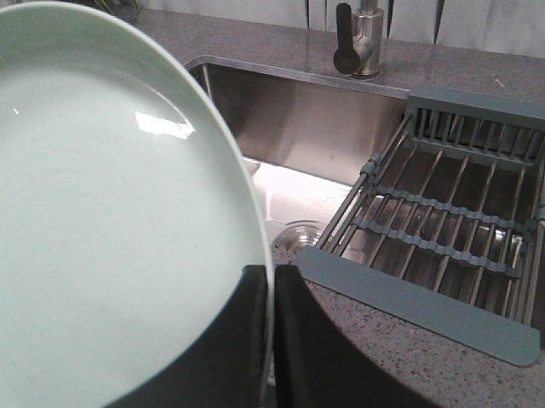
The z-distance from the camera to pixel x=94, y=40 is 13.9 cm.
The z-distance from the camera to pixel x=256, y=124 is 76.8 cm.
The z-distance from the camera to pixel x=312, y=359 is 7.2 cm.
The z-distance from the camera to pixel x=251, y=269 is 9.5 cm.
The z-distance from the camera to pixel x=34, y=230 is 15.1 cm.
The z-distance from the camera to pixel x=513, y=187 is 53.6 cm.
